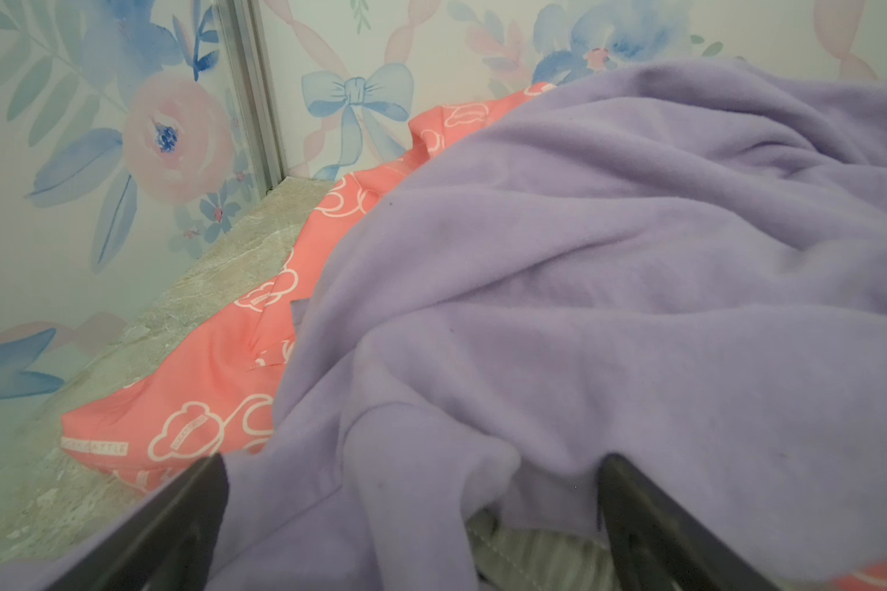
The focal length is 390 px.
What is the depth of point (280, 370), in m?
0.204
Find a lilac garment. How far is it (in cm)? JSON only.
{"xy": [671, 275], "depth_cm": 11.9}
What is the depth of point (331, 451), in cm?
12.8
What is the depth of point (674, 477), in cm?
8.7
